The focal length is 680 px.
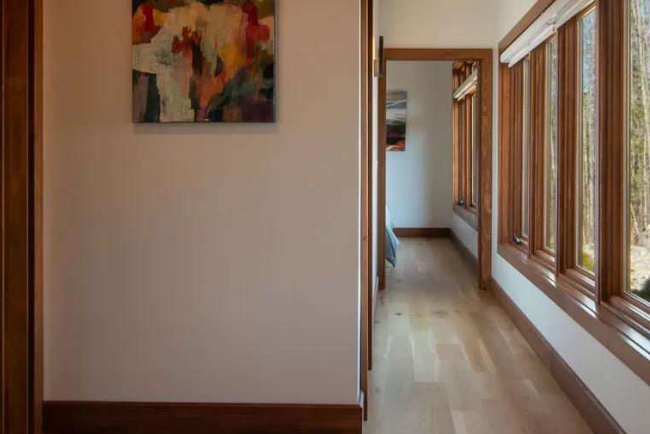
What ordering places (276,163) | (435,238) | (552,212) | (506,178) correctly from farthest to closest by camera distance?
1. (435,238)
2. (506,178)
3. (552,212)
4. (276,163)

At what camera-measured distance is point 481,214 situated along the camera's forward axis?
239 inches

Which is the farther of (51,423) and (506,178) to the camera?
(506,178)

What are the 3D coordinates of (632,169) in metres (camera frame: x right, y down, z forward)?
(1.34, -0.21, 2.84)

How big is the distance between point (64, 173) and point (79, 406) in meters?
0.99

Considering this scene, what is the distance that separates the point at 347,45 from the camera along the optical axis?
2.83 m

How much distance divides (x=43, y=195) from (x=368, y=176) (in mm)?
1624

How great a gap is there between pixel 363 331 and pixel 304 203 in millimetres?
818

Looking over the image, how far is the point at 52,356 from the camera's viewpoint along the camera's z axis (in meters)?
3.09

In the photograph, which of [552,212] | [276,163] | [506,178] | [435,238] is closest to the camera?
[276,163]

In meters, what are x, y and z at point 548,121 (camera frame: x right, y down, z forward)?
(1.53, -0.65, 4.48)

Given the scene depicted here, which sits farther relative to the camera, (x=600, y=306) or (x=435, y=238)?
(x=435, y=238)

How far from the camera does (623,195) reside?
2.94 meters

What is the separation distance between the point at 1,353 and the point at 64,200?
680mm

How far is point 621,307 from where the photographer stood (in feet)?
9.45

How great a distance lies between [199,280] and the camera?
9.77 ft

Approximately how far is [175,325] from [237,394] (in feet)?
1.29

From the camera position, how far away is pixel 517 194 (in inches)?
215

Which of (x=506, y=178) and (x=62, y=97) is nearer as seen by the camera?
(x=62, y=97)

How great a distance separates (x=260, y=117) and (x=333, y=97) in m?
0.32

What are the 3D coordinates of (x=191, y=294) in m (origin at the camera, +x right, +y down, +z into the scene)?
(-0.56, 0.32, 2.99)

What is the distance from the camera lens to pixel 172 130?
2.93 meters

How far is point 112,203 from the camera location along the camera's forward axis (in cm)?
299
